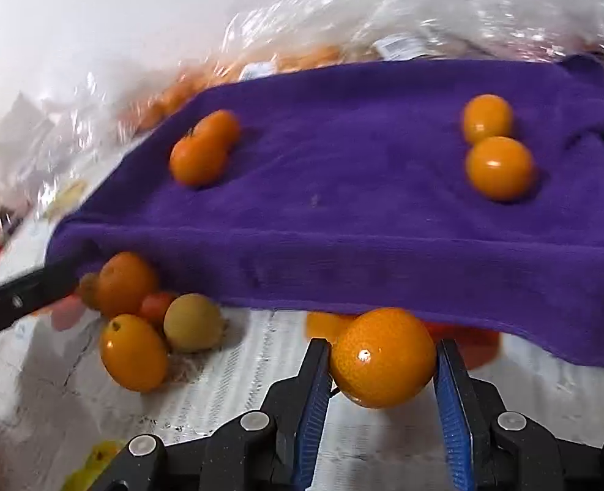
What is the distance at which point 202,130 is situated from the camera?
0.935 ft

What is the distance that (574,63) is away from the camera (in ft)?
0.68

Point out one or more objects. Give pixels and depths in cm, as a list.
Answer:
- orange [384,356]: 10.1 cm
- towel [376,205]: 20.0 cm

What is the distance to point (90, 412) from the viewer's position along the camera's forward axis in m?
0.16

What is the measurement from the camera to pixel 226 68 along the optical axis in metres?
0.41

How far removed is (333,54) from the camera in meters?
0.35

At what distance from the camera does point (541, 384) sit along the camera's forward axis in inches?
4.28

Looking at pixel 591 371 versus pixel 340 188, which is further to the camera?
pixel 340 188

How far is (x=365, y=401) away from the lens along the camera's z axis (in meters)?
0.10

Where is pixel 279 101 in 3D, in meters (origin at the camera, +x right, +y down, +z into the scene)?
(-0.024, -0.129, 0.323)

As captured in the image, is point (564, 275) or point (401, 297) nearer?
point (564, 275)

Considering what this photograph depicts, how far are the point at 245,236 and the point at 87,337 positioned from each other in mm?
136

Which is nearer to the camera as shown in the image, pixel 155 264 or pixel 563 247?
pixel 563 247

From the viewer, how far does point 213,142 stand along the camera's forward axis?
0.26 meters

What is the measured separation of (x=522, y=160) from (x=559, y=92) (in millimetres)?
96

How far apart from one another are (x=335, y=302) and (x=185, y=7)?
19.83 inches

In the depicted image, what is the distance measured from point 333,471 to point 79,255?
0.22m

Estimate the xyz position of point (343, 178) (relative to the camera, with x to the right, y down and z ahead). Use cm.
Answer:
(2.5, -4.1, 22.6)
